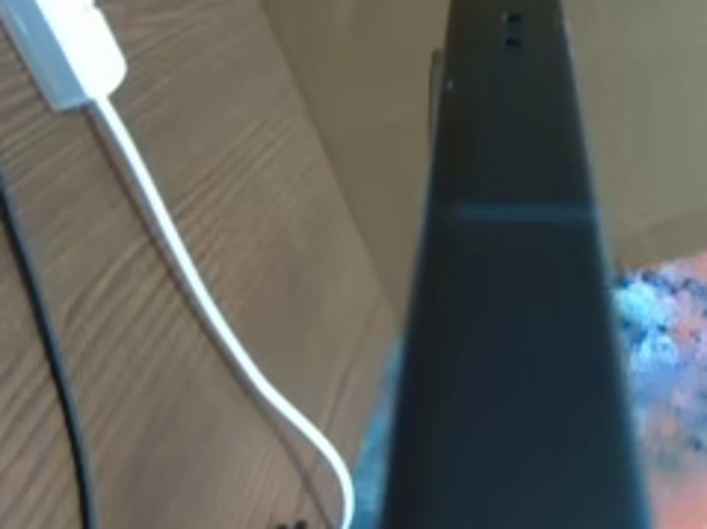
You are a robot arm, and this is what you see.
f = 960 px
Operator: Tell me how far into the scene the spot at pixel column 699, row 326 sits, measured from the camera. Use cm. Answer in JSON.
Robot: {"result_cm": 95.7}
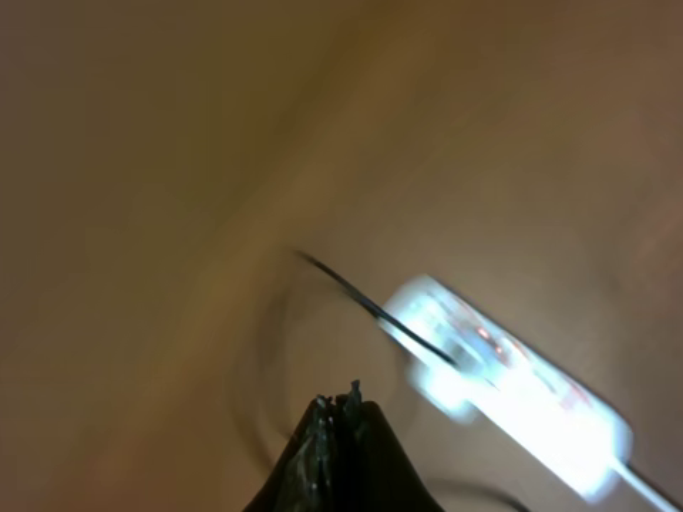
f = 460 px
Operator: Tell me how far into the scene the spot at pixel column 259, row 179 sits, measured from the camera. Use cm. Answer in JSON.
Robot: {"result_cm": 57.4}
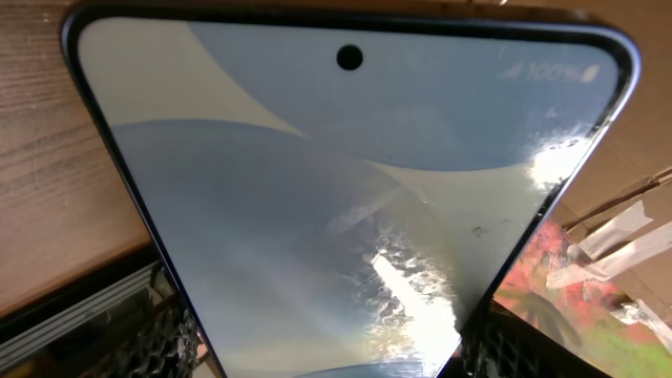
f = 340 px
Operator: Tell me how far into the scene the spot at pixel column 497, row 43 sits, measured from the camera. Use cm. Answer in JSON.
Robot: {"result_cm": 4.7}
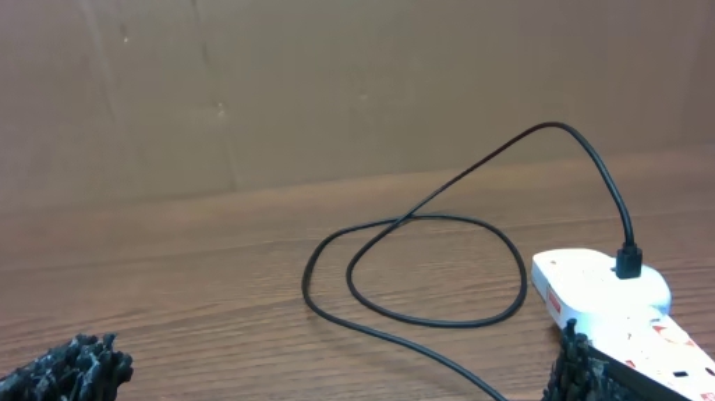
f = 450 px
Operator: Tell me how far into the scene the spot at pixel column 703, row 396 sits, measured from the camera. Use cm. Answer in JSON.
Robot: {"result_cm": 25.7}
